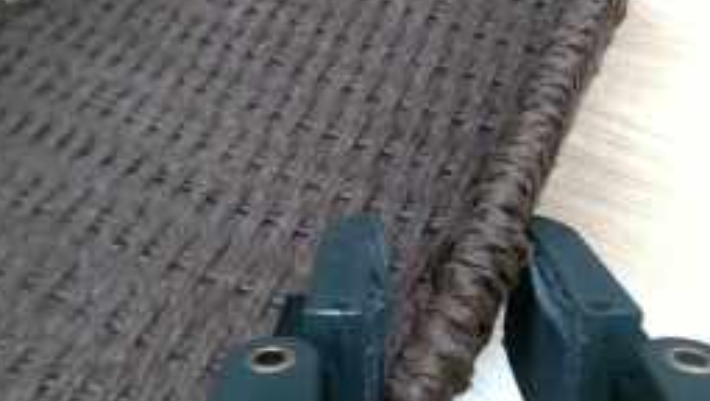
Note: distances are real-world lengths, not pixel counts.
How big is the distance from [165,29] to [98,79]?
0.036m

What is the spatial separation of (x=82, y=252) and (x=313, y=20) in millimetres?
130

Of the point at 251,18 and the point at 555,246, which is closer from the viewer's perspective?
the point at 555,246

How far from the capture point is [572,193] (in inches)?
8.91

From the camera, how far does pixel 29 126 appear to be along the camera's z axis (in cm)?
23.7

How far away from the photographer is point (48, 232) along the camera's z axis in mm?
208

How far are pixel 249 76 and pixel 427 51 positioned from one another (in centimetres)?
7.1

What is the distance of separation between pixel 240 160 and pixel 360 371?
0.507ft

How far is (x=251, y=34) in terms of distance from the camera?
10.12 inches

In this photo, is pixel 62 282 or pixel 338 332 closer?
pixel 338 332

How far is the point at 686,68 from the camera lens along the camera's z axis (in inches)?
10.08

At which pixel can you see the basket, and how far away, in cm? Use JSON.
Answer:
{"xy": [82, 98], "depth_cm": 24.4}

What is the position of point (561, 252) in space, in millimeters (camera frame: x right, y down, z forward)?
(30, 8, 87)

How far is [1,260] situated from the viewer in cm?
20.3

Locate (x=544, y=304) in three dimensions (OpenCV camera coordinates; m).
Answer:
(0.026, 0.015, 0.082)

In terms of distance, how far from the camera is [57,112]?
0.788 ft

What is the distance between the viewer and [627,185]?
0.742 ft
